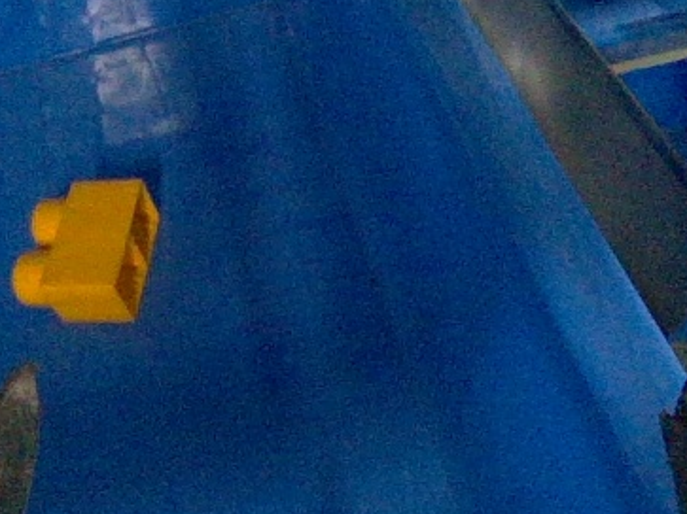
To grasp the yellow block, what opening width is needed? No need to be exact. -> 0.06 meters
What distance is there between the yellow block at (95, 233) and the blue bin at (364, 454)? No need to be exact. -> 0.16 meters
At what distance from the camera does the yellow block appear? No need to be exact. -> 0.36 meters
